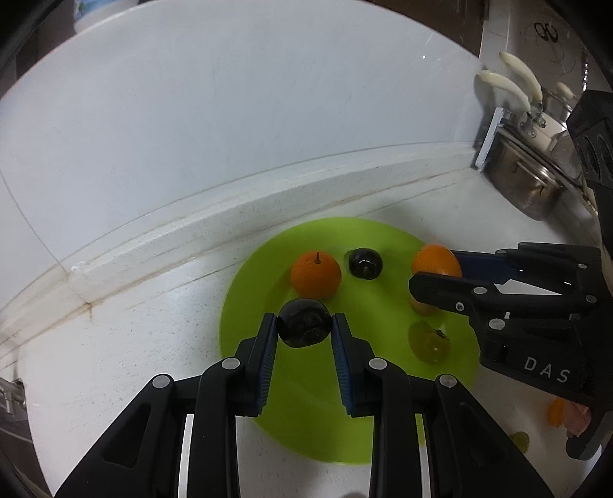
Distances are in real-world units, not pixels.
Please determine how far apart pixel (389,321) and pixel (110,306) are. 275 mm
Please determine how far apart pixel (447,119) and pixel (271,364) are. 411 mm
Please determine how far apart pixel (248,119) and pixel (282,458) are. 261 mm
What depth does the camera see pixel (110,306) at? 183 mm
How much further from the camera does pixel (447,119) appear to be than pixel (389,321)? 98 mm
What depth would a depth sensor at the camera report for pixel (248,119)? 168 mm
Which one's nearer, pixel (325,444) or pixel (271,364)? pixel (271,364)
What distance separates pixel (282,458) from the camera? 118 mm
